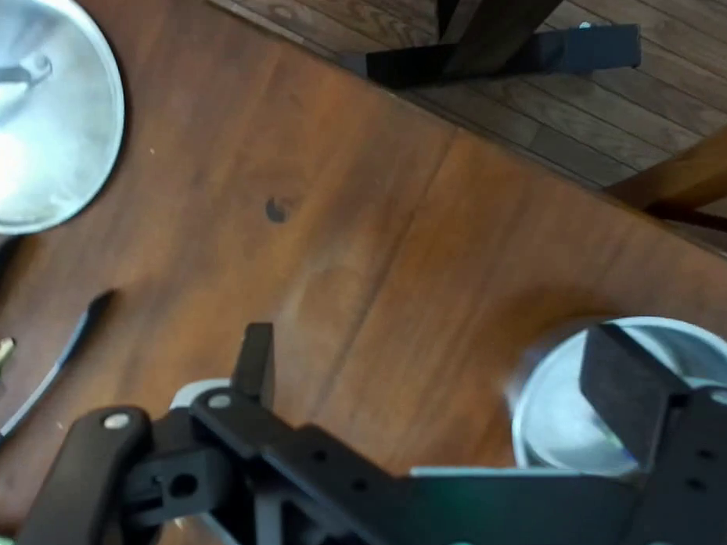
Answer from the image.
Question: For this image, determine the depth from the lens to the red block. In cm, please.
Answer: not in view

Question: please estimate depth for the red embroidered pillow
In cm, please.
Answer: no red embroidered pillow in view

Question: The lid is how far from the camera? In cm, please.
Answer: 43.2

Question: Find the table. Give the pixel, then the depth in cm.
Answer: 194,189, 44.4 centimetres

